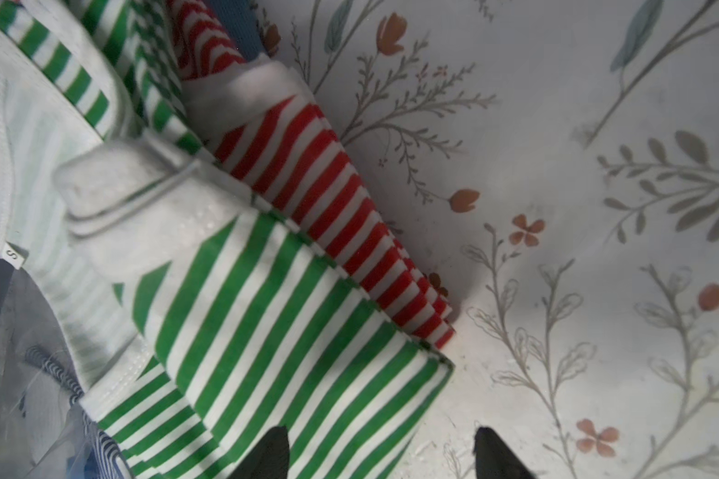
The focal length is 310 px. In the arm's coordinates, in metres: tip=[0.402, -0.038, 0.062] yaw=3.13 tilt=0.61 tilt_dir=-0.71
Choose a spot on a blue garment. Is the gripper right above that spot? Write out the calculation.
Blue garment: pixel (246, 29)
Spot straight below the gripper: (401, 427)
Gap right in the picture ~ -0.103 m
Gap up in the picture ~ 0.160 m
Picture right, in the arm's axes = (cos(yaw), sin(yaw)) = (cos(3.13), sin(3.13)) = (-1.000, 0.012)
Picture up, in the arm's axes = (-sin(yaw), cos(yaw)) = (-0.012, -1.000)
Move = gap right * picture right + gap up * picture up = -0.103 * (-1.000, 0.012) + 0.160 * (-0.012, -1.000) = (0.101, -0.161) m
Goal = tip + move = (0.402, -0.038) + (0.101, -0.161) = (0.503, -0.199) m
Distance to move = sqrt(0.101**2 + (-0.161)**2) = 0.190 m
Lined up (within 0.02 m)? 0.190 >= 0.02, so no
